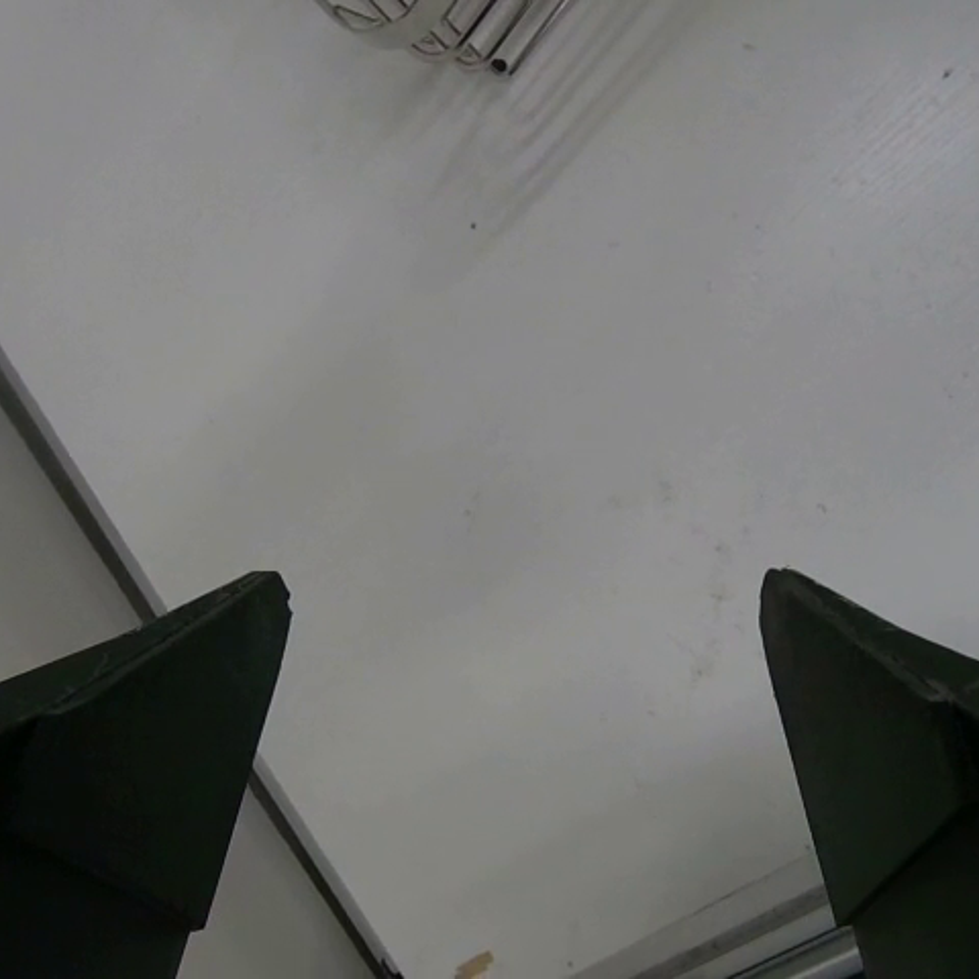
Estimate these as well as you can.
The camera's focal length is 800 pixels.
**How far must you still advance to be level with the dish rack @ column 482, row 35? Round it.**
30 cm

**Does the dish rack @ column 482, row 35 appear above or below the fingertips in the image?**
above

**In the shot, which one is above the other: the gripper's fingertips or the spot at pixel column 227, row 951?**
the gripper's fingertips

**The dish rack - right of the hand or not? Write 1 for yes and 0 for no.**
0

